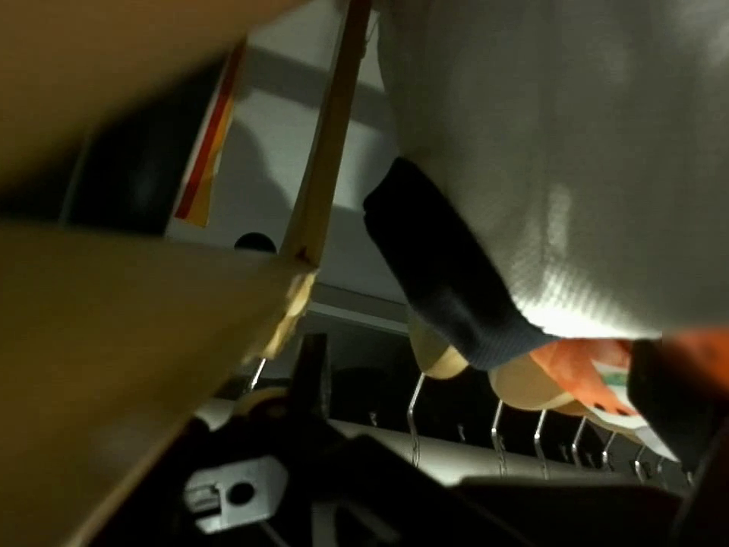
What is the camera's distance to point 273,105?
417 mm

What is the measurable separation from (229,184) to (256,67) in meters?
0.113

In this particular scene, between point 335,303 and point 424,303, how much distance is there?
0.318m

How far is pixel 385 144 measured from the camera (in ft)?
1.453

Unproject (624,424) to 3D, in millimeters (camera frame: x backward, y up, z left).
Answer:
(-204, -56, -96)

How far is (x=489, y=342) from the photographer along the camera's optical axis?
164 mm

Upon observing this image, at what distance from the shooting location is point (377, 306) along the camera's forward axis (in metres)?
0.497

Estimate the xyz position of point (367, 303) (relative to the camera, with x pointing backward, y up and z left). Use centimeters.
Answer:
(-49.6, -2.7, -0.2)

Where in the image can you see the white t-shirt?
[641, 167]

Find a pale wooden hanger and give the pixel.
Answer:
(440, 353)

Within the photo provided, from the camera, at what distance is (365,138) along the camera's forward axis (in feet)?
1.444

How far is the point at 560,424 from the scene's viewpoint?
12.03 inches

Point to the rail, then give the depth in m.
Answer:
(448, 456), 0.289 m

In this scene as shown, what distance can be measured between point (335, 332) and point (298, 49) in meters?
0.227

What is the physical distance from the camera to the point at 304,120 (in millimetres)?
429

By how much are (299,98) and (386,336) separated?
0.688 ft

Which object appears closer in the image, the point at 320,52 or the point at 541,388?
the point at 541,388

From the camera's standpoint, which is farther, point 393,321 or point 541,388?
point 393,321

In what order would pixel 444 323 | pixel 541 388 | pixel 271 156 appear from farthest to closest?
pixel 271 156, pixel 541 388, pixel 444 323

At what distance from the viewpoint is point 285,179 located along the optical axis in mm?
476
